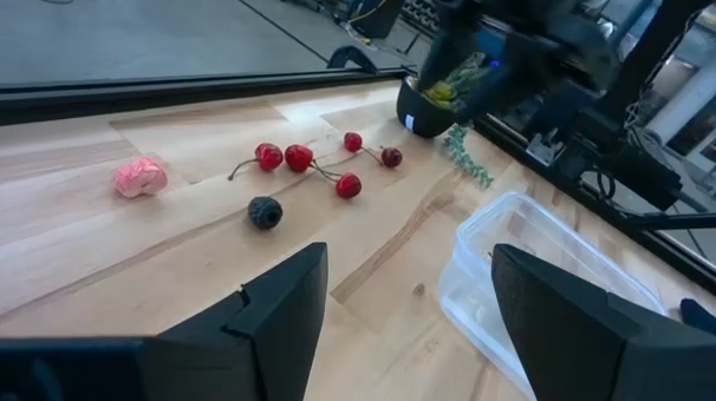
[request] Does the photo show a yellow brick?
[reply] no
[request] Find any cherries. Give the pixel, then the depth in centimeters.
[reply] column 300, row 159, 35.9 centimetres
